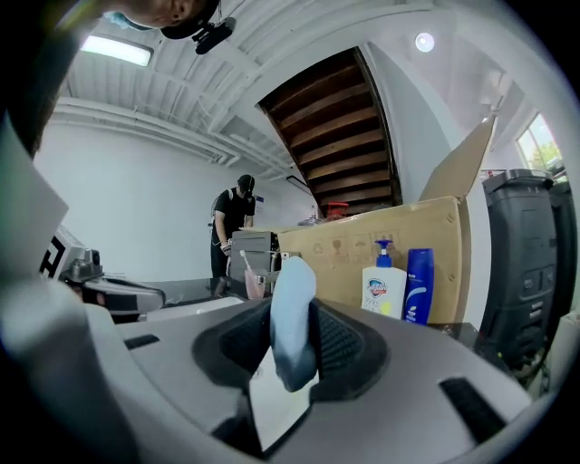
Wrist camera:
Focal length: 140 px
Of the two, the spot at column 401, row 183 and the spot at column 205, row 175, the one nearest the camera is the spot at column 401, row 183.
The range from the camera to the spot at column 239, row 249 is 1.1 metres.
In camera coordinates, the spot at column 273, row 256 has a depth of 0.9 metres.
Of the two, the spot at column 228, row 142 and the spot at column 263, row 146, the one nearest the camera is the spot at column 228, row 142.
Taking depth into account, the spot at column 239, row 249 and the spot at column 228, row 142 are 1.9 metres apart.
